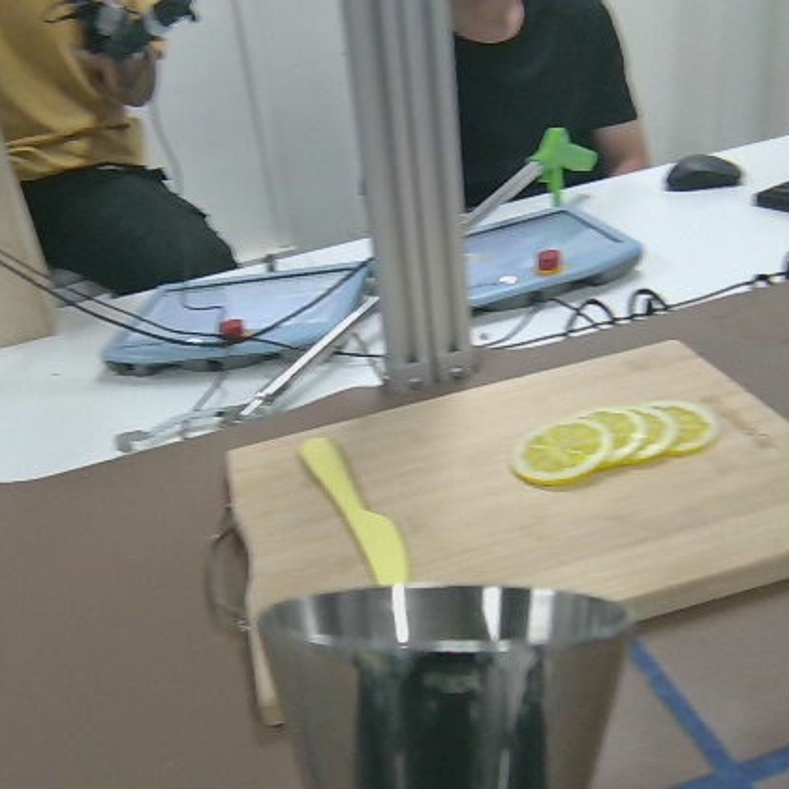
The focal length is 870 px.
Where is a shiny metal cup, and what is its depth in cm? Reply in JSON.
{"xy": [446, 709], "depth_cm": 9.2}
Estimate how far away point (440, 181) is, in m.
0.577
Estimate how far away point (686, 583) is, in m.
0.417
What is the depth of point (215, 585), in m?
0.498
